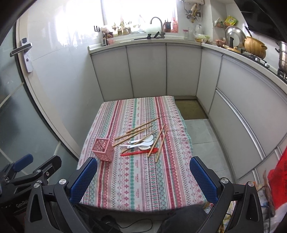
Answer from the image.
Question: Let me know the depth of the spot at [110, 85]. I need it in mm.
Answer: 1228 mm or so.

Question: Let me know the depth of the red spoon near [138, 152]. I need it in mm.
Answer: 540 mm or so.

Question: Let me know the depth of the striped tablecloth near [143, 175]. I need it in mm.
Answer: 459 mm or so.

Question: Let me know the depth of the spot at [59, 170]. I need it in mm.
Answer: 414 mm or so.

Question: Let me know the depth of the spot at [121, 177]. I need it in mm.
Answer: 460 mm or so.

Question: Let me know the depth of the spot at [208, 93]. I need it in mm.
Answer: 986 mm or so.

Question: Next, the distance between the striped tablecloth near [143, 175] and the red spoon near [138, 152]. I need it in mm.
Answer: Just about 124 mm.

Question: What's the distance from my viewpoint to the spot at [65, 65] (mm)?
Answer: Roughly 585 mm.

